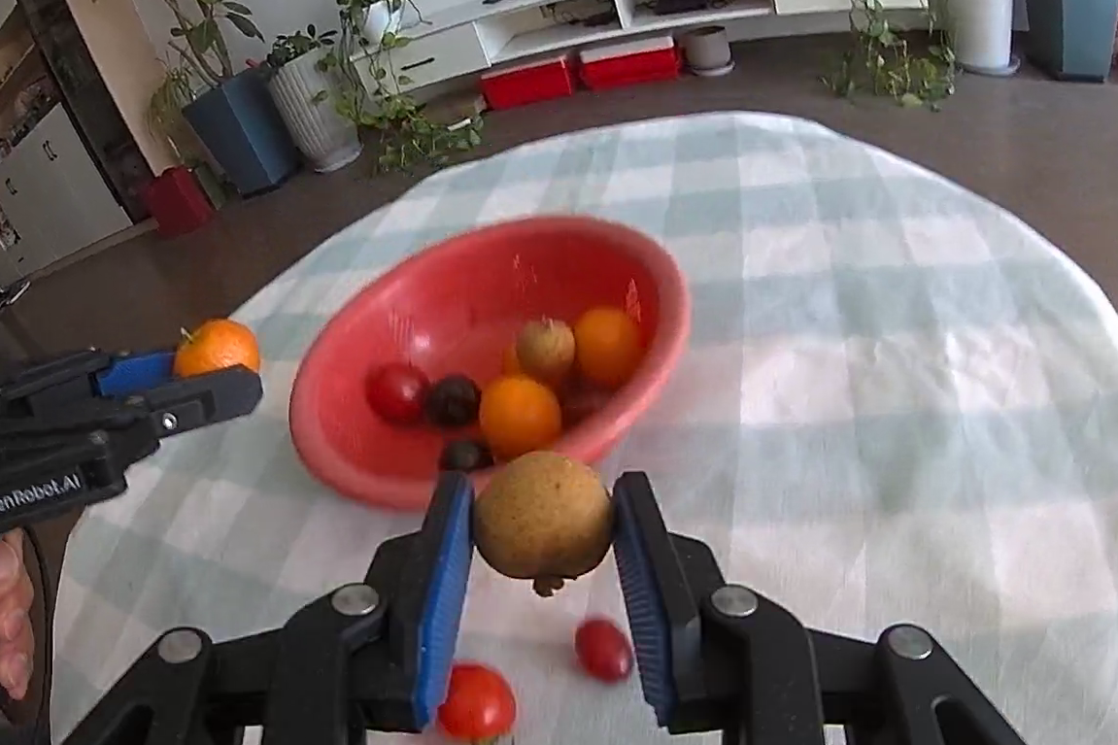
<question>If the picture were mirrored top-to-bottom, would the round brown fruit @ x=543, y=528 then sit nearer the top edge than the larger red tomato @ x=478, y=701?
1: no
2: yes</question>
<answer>1</answer>
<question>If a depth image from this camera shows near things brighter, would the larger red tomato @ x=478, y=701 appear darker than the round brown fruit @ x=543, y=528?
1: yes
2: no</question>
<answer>1</answer>
